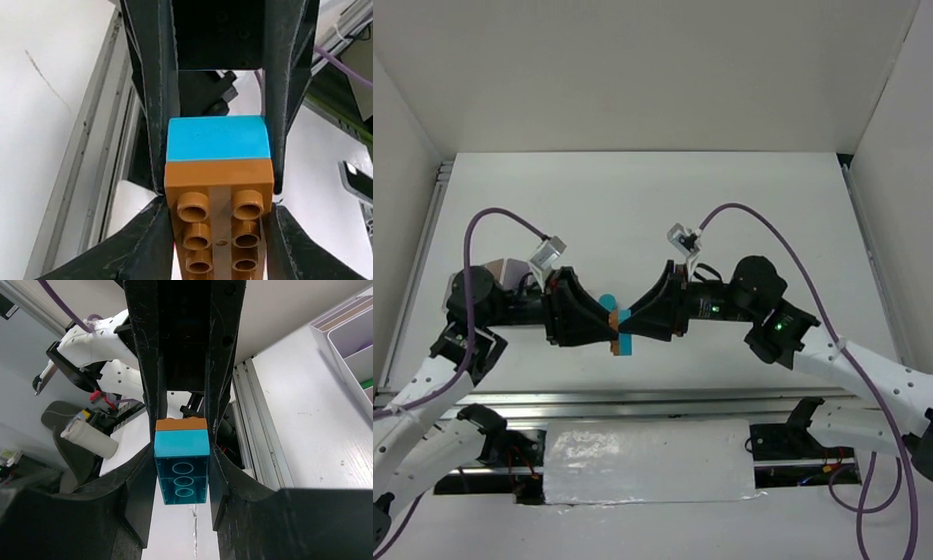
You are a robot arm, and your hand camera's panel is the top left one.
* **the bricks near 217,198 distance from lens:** 13.0 cm
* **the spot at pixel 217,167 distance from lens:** 13.0 cm
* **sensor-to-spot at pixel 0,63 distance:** 54.3 cm
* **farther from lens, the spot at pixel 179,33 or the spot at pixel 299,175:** the spot at pixel 299,175
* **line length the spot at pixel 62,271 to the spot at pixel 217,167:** 5.7 cm
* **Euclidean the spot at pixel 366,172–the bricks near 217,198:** 92.4 cm
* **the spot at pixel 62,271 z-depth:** 8.7 cm
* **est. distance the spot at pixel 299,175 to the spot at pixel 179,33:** 62.8 cm
